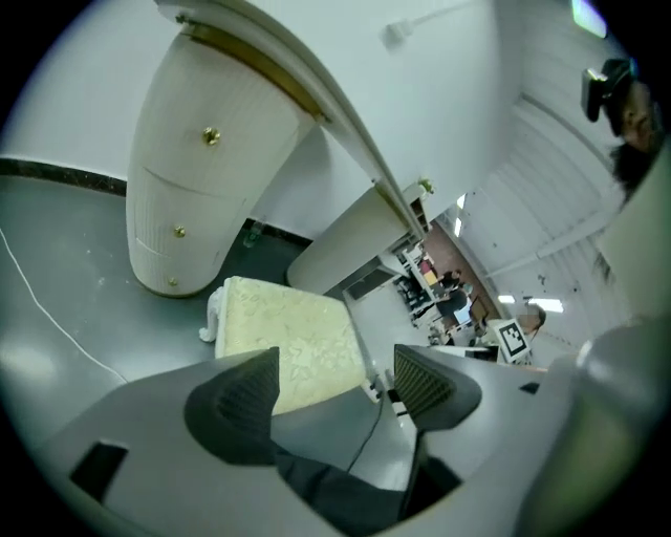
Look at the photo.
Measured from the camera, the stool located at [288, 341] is 27cm away.
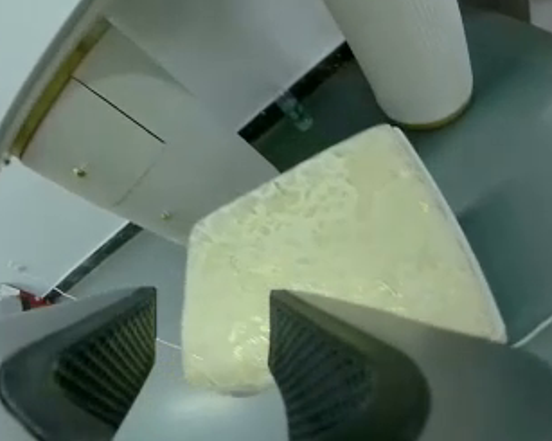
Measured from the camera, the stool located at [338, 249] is 29cm away.
